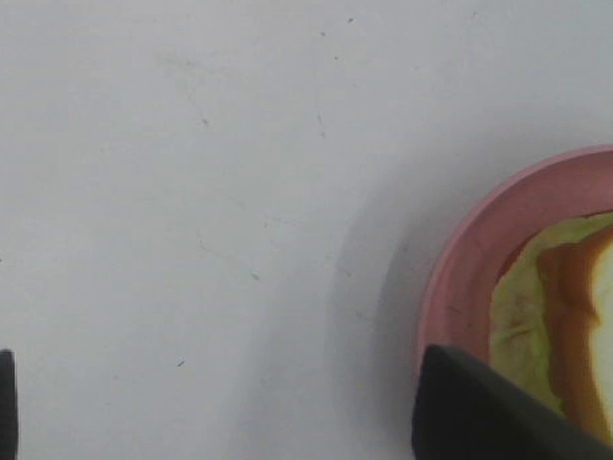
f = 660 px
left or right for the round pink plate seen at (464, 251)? Right.
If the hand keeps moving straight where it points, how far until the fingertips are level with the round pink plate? Roughly 18.2 centimeters.
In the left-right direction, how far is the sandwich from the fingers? Right: 15.4 centimeters.
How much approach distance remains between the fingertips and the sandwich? Roughly 13.6 centimeters.
